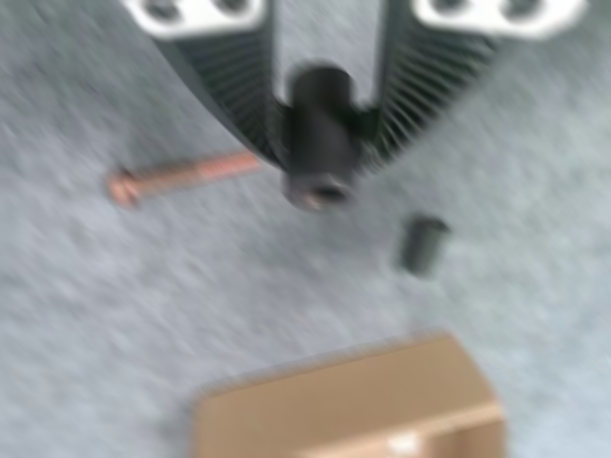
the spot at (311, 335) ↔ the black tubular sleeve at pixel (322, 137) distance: 21.5 cm
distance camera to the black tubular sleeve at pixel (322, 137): 10.0 cm
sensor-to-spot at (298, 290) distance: 27.4 cm
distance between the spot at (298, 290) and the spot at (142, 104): 14.1 cm
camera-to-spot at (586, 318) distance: 32.2 cm
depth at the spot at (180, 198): 23.6 cm
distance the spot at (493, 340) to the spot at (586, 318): 7.4 cm
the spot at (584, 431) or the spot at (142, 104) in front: The spot at (142, 104)
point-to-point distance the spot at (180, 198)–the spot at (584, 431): 41.5 cm
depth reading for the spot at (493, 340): 31.9 cm
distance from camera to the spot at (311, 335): 29.3 cm
